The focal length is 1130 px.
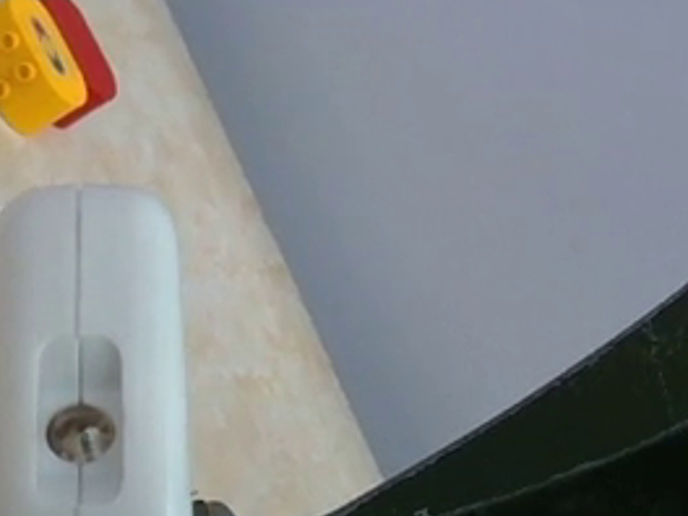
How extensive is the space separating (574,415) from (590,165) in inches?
25.45

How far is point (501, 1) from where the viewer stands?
82.2 cm

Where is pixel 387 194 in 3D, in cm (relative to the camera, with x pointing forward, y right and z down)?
(84.7, 2.7, -4.5)

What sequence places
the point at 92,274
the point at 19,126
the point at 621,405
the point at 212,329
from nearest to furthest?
the point at 92,274
the point at 621,405
the point at 19,126
the point at 212,329

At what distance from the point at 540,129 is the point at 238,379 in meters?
0.297

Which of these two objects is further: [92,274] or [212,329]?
[212,329]

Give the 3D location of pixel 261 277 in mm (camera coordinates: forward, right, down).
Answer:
(760, -57, 14)

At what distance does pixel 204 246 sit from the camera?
2.274ft

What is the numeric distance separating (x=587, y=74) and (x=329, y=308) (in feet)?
0.776

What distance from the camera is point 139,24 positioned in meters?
0.762

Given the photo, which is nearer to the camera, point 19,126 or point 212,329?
point 19,126

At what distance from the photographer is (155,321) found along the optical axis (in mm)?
91

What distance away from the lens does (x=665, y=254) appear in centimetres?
79.8

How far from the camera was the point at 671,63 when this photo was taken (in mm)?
794

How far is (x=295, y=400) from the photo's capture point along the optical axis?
71.4 centimetres

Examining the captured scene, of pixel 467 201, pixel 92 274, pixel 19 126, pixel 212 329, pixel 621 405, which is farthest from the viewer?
pixel 467 201

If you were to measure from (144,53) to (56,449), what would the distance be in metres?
0.689

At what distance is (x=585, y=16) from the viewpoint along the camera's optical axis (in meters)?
0.809

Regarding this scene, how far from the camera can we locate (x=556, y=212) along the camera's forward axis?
32.13 inches

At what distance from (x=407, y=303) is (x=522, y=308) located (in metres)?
0.080

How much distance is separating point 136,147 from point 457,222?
264 mm

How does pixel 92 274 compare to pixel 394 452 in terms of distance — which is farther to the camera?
pixel 394 452

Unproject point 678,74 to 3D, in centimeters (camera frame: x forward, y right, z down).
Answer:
(79.3, 20.8, -11.4)
